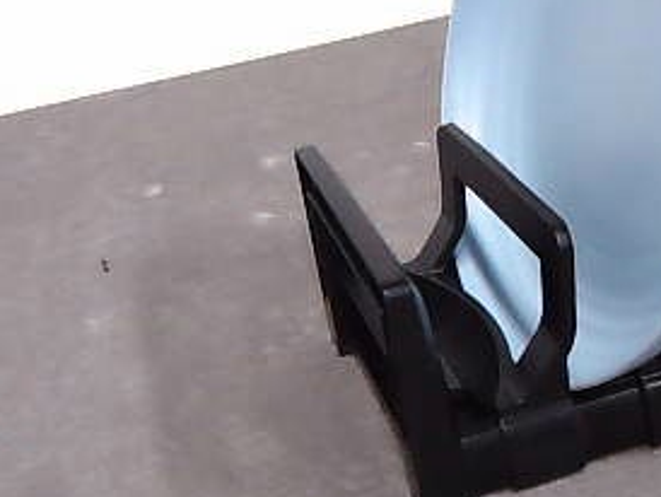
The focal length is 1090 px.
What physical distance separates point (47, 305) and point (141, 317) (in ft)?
0.167

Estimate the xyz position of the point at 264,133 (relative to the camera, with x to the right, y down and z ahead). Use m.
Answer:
(-0.036, -0.063, 0.624)

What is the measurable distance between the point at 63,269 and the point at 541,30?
0.792ft

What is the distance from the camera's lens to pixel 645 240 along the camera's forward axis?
12.86 inches

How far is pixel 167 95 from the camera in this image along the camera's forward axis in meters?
0.709

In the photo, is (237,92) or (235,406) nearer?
(235,406)

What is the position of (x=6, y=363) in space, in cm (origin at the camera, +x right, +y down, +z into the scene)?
(-12.7, 4.6, 43.8)

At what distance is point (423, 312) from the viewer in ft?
0.941

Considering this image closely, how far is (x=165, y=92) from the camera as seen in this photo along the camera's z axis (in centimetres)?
71.5

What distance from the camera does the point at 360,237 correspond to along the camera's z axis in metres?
0.320

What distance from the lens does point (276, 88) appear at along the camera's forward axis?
0.689m

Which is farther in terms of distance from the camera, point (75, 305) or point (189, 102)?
point (189, 102)

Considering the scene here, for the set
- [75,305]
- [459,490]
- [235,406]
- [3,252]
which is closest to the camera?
[459,490]

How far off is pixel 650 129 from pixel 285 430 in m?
0.151

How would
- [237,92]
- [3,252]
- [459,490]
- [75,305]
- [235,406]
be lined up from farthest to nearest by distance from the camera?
[237,92]
[3,252]
[75,305]
[235,406]
[459,490]

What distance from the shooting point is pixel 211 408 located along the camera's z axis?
1.261 feet

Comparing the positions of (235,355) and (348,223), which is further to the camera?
(235,355)

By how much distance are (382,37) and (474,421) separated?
467mm

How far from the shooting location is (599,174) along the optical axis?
356 millimetres

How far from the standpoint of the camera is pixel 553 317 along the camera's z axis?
1.015 feet

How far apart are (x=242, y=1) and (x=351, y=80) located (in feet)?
0.363

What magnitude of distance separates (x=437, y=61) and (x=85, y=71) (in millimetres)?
230

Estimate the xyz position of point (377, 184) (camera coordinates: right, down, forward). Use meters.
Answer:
(0.023, -0.031, 0.537)
